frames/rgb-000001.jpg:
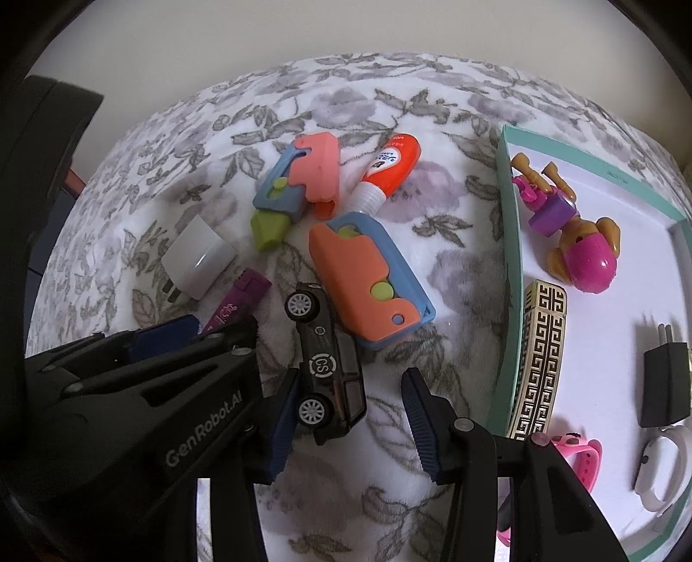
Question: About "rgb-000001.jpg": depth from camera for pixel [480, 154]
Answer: Roughly 6.2 inches

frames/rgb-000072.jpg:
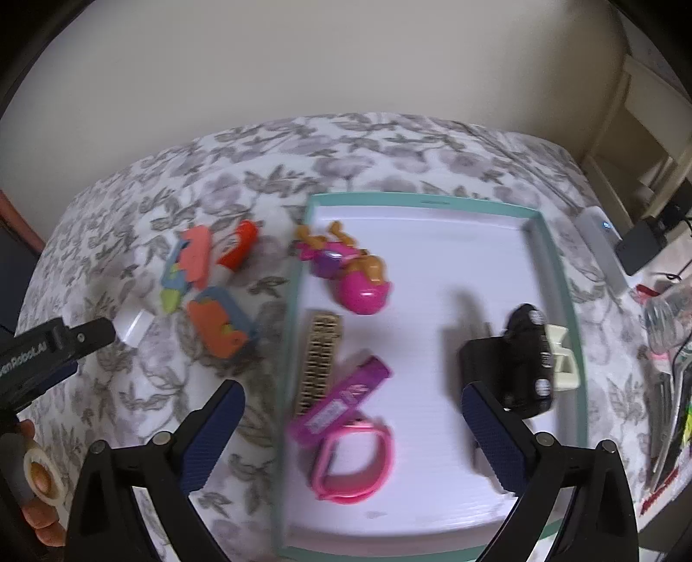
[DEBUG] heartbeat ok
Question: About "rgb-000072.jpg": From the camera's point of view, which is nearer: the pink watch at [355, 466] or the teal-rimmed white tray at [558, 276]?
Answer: The pink watch

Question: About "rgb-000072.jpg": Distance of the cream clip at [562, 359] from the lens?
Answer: Roughly 6.2 inches

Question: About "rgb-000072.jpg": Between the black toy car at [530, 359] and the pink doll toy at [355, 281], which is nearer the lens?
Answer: The black toy car

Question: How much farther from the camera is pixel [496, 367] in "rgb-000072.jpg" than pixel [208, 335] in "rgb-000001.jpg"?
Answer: 2.1 inches

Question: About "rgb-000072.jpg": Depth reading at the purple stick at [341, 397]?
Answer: Roughly 6.4 inches

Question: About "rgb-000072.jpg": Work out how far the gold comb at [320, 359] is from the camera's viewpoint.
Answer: Roughly 7.1 inches

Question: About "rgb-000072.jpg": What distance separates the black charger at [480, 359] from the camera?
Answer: Roughly 6.2 inches

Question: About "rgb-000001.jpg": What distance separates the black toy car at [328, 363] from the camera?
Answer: Roughly 4.1 inches

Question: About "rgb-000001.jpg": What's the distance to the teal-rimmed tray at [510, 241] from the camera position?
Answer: Roughly 4.6 inches

